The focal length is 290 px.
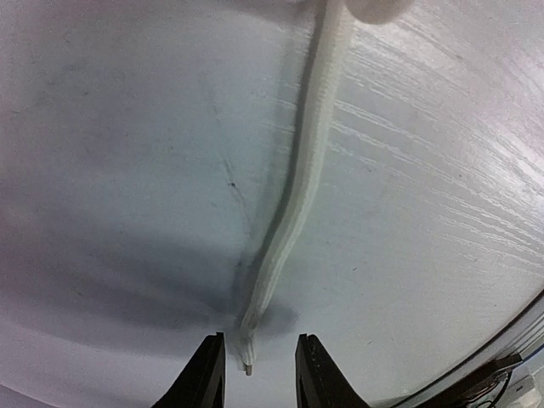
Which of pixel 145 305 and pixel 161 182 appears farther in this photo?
pixel 145 305

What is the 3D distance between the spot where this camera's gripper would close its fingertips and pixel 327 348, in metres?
0.04

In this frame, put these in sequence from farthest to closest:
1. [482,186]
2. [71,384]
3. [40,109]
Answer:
1. [71,384]
2. [482,186]
3. [40,109]

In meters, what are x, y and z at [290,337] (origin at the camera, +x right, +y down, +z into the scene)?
(0.011, 0.058, 0.111)

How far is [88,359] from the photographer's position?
0.409ft

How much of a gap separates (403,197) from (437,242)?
28 millimetres

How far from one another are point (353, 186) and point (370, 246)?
0.079 ft

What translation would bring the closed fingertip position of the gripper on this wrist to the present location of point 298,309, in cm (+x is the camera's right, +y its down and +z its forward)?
(1.2, -1.2, 0.5)

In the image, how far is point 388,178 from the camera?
0.228 feet

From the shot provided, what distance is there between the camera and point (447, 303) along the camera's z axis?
111 millimetres

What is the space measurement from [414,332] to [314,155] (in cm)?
11.8

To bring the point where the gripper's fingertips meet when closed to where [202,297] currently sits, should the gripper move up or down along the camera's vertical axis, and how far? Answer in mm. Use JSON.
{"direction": "up", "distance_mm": 19}

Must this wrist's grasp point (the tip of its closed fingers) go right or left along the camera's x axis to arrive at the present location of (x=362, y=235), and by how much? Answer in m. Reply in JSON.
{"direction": "right", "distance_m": 0.028}

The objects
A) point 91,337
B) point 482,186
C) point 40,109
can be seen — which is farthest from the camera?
point 91,337

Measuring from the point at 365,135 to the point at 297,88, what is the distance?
1.9cm

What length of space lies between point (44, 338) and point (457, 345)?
0.26 meters

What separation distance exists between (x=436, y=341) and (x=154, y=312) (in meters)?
0.15

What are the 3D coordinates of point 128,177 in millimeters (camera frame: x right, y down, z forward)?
(-33, -5, 64)

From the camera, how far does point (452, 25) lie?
0.05 metres

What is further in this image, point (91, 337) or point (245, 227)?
point (91, 337)

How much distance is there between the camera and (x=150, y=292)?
8.9 cm

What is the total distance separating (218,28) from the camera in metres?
0.05

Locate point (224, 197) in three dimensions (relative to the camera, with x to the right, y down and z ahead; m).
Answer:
(-0.010, 0.000, 0.070)

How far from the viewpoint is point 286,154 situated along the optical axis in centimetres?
6.4

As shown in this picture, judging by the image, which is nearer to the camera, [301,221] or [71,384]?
[301,221]

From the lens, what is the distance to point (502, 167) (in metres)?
0.07

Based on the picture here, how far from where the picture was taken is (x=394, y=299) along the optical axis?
102mm
